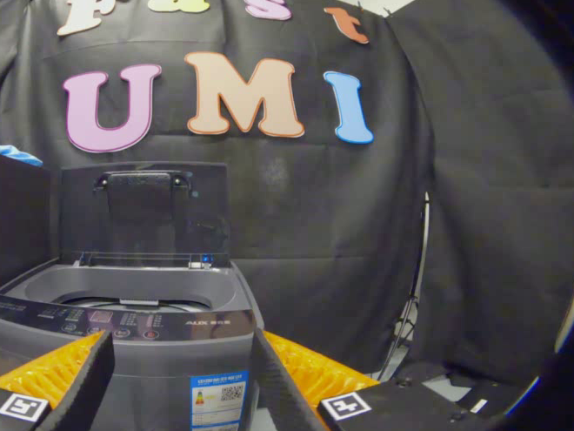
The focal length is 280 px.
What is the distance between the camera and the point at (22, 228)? About 37.0 cm.
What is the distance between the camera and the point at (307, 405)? About 7.9 cm.
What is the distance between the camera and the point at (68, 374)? About 7.2 cm.
